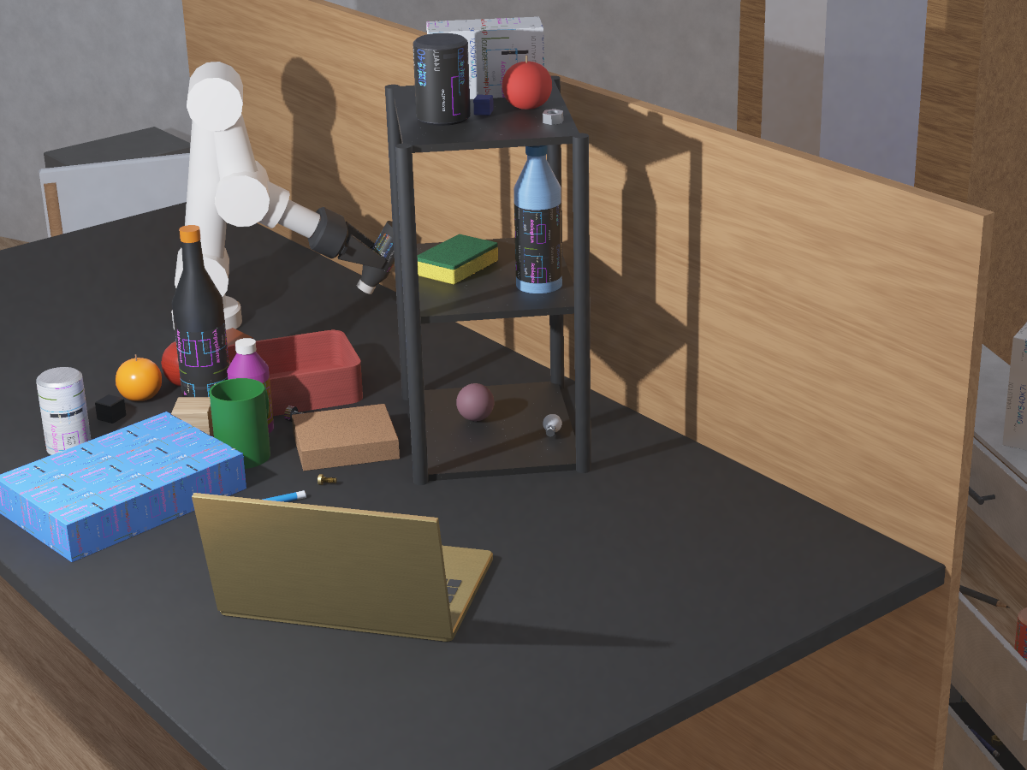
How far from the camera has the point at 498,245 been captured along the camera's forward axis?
9.060ft

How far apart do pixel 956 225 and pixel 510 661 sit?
74.9 centimetres

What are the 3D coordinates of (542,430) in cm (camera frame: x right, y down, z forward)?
(4.3, 6.8, 274.4)

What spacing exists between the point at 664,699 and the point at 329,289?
4.492ft

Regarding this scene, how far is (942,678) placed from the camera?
245.8 centimetres

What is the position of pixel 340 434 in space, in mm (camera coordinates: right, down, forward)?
(-254, 72, 2700)

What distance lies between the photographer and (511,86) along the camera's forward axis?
2.518m

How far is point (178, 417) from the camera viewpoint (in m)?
2.731

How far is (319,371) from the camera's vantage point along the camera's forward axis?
2829 millimetres

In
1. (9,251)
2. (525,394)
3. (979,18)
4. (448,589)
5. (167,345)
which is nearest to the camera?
(448,589)

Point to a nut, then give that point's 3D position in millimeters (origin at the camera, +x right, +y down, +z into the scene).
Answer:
(553, 116), at (53, -361, 2478)

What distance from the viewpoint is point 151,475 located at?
2.545 metres

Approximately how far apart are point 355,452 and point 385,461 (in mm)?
47

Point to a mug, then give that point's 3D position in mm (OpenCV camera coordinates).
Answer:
[242,417], at (-389, 47, 2645)

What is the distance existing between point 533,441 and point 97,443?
0.628 m

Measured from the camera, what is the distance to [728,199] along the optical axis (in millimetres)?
2517

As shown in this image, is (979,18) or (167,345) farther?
(979,18)

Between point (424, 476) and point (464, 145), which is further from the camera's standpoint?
point (424, 476)

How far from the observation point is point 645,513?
99.67 inches
